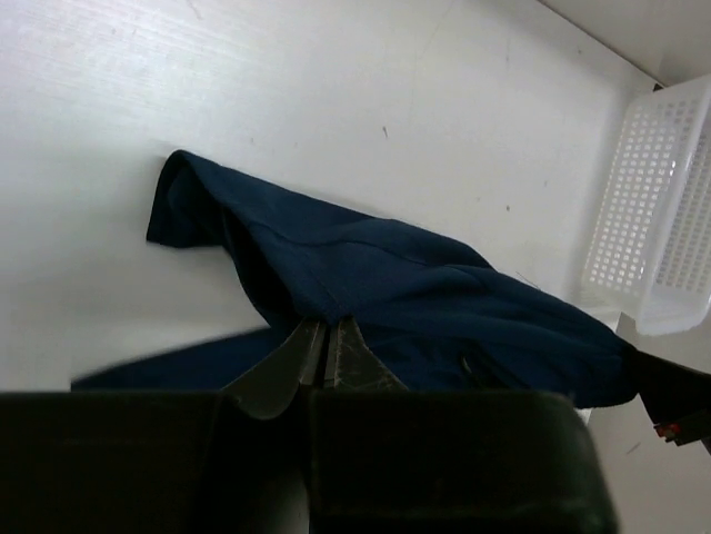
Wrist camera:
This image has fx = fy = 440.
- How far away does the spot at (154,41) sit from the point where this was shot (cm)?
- 27.8 centimetres
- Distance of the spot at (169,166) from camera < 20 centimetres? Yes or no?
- no
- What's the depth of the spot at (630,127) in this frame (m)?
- 0.596 metres
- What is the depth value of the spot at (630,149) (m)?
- 0.592 metres
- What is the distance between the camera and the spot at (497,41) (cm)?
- 43.8 centimetres
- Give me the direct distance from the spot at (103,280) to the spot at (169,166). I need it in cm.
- 9.1 centimetres
